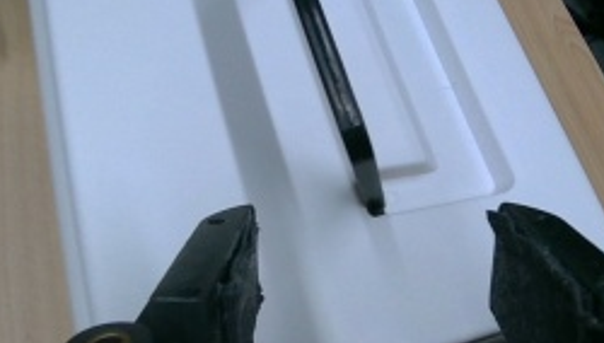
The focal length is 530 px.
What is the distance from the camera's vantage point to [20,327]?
261 millimetres

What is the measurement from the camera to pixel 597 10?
1.408 metres

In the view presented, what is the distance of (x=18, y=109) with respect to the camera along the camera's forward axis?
312 millimetres

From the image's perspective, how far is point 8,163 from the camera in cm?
29.7

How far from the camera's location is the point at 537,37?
0.438 metres

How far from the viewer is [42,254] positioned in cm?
27.9

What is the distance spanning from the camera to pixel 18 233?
0.922ft

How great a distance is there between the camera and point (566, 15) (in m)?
0.460

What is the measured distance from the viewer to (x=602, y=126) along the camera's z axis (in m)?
0.411
